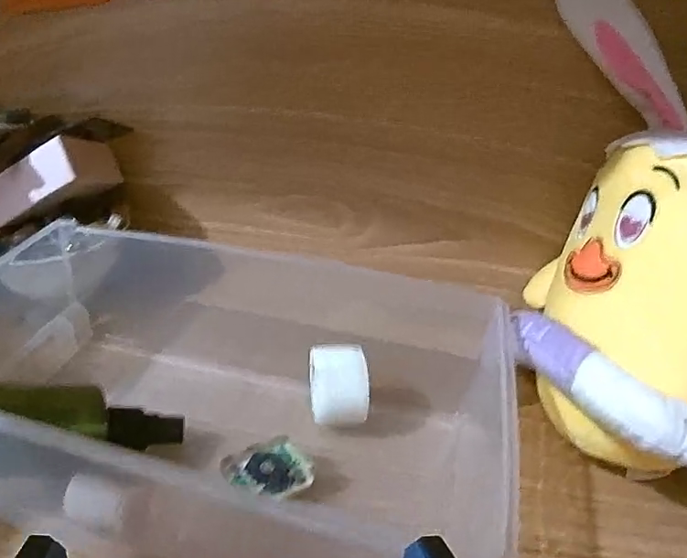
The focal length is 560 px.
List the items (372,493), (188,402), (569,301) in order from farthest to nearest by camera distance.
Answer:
(188,402)
(569,301)
(372,493)

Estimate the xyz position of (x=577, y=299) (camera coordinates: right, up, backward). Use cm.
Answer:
(11.7, -0.5, -26.5)

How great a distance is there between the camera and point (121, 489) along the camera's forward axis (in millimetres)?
159

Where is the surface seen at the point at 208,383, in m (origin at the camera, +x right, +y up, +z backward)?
(-0.076, -0.059, -0.308)

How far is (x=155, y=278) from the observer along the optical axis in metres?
0.310

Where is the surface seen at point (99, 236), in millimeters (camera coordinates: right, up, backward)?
(-138, 29, -304)

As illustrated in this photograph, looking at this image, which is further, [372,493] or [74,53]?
[74,53]

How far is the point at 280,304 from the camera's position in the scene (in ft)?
0.988

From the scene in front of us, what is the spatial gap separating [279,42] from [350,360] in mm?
213

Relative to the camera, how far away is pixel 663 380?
0.713 feet

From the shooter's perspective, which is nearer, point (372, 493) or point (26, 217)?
point (372, 493)

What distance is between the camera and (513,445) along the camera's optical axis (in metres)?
0.182

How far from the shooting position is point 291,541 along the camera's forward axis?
15.1cm

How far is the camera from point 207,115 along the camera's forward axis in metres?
0.374

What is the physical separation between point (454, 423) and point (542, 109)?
204 millimetres

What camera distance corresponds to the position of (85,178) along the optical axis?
34.1cm

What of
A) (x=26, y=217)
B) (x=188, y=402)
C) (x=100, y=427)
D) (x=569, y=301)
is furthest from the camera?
(x=26, y=217)

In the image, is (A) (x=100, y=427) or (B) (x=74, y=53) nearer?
(A) (x=100, y=427)

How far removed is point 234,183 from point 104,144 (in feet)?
0.331

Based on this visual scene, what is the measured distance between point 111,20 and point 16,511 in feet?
1.069

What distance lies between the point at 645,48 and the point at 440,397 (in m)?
0.240

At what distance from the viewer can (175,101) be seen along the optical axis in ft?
1.219

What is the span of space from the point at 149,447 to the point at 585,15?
346 millimetres
